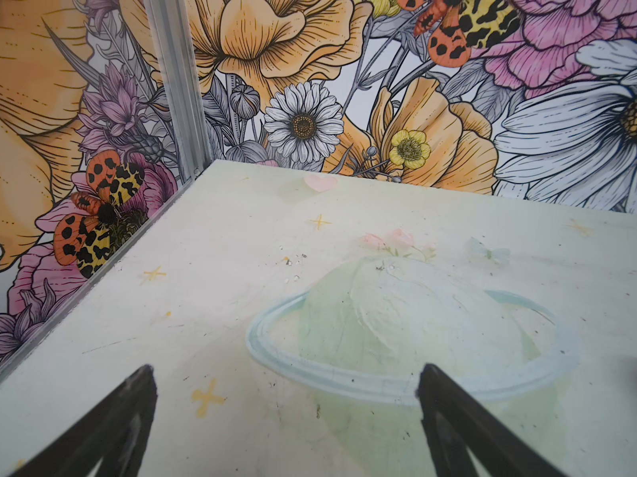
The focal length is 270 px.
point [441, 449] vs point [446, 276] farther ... point [446, 276]
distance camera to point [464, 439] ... 8 cm
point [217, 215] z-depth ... 34 cm
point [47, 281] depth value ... 25 cm
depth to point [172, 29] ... 35 cm
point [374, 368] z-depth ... 22 cm
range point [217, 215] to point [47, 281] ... 18 cm
